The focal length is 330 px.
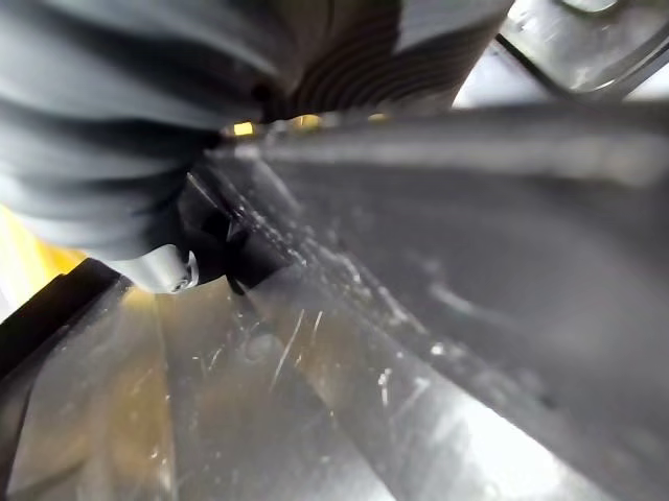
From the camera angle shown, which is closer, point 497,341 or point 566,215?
point 566,215

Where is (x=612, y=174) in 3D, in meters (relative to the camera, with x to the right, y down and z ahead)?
(0.055, -0.017, 0.062)

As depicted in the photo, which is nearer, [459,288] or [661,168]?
[661,168]

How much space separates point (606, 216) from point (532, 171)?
0.017m

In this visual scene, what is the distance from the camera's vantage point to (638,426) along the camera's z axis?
4.60 inches

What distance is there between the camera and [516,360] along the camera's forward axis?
13.8 cm

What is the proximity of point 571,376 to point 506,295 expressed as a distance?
0.043 m

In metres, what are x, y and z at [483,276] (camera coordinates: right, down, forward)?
(0.055, 0.003, 0.110)

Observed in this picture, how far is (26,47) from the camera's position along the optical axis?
0.302 ft

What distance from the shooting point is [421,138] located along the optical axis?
8.6 centimetres

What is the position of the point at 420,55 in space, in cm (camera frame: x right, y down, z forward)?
(6.0, -12.4, 19.5)

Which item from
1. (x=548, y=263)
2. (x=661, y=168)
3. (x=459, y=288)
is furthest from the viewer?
(x=459, y=288)

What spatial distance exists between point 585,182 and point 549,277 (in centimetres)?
3.3

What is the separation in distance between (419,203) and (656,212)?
0.183 feet

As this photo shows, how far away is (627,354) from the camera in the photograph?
9.1 cm

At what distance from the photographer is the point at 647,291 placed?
73 millimetres

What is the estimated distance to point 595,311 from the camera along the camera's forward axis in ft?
0.289

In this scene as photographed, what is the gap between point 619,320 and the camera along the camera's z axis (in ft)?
0.277

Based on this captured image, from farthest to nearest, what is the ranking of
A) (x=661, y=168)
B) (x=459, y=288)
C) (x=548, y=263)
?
(x=459, y=288) > (x=548, y=263) > (x=661, y=168)

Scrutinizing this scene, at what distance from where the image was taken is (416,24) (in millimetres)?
173

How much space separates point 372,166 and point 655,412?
11.7 centimetres

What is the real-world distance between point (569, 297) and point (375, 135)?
71 millimetres

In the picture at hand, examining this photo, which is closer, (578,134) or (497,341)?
(578,134)
